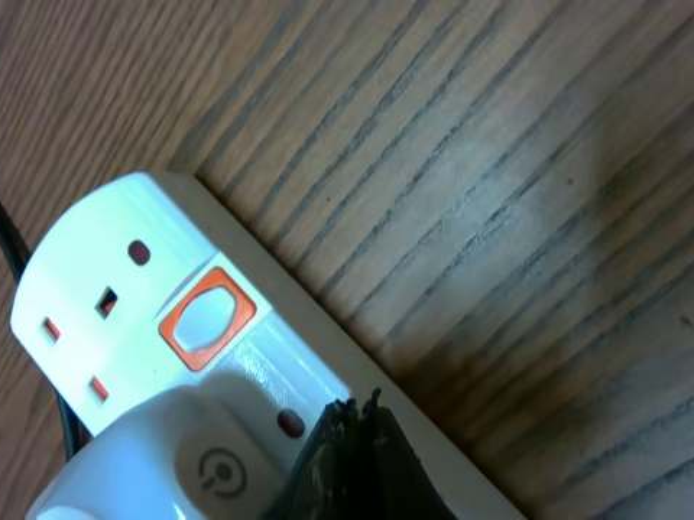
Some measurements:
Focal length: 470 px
the orange-rimmed switch end-to-end length:
2 centimetres.
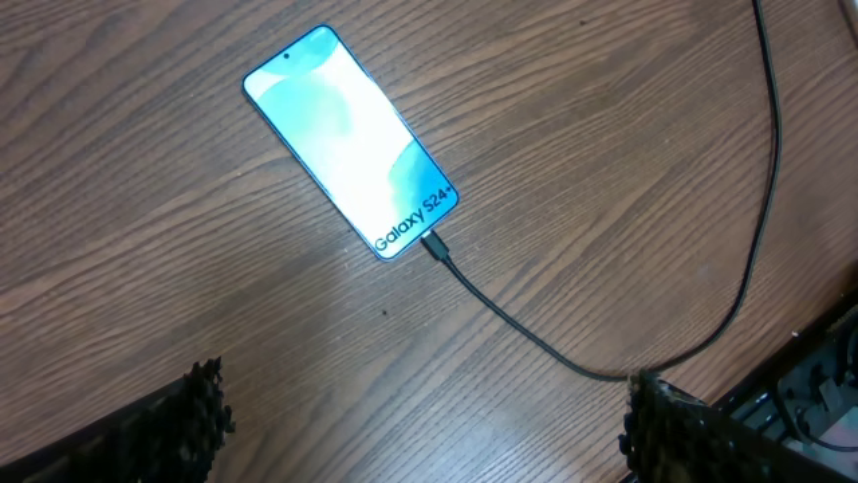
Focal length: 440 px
the phone at <314, 93> end-to-end length:
16 centimetres.
